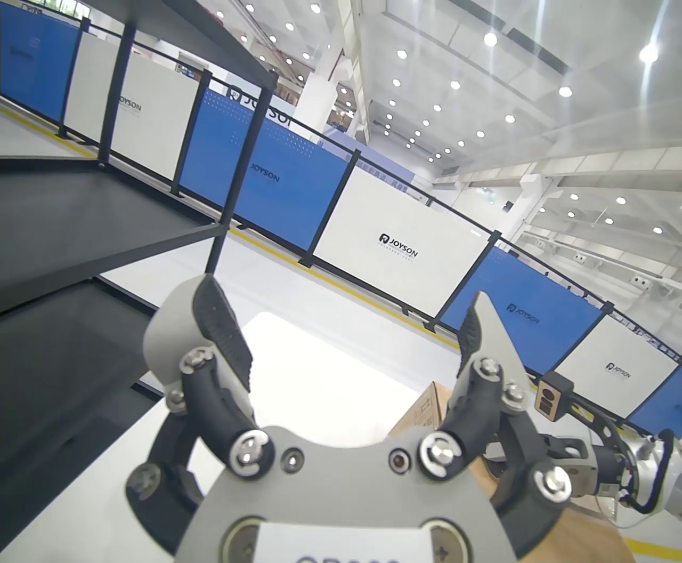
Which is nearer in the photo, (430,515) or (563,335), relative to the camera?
(430,515)

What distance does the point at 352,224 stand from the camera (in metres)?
2.461

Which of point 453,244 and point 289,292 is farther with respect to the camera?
point 453,244

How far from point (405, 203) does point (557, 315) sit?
1956 millimetres

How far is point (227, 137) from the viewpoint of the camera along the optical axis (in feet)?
7.327

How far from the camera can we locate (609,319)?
2467 mm

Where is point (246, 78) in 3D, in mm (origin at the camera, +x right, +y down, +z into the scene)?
(-216, -431, 518)

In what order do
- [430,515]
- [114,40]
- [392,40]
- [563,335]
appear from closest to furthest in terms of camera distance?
1. [430,515]
2. [114,40]
3. [563,335]
4. [392,40]

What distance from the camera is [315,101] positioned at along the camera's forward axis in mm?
5970

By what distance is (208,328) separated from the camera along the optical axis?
81 mm

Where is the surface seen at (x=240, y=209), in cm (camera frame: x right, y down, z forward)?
(-107.0, -72.0, 250.8)

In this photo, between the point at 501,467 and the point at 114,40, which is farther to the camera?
the point at 114,40

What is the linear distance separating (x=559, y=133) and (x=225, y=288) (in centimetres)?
852.9

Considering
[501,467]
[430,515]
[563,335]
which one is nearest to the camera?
[430,515]

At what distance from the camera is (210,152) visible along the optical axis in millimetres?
2287

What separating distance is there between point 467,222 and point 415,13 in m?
5.450

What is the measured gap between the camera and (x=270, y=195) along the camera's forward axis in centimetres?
242.7

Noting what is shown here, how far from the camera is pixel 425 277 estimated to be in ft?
8.439

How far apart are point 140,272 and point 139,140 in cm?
166.9

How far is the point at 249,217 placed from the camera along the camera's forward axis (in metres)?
2.532

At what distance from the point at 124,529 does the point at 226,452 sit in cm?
33.9

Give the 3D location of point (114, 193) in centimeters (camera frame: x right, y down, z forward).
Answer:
(-47.9, -18.2, 49.5)

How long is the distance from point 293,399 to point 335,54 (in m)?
7.535
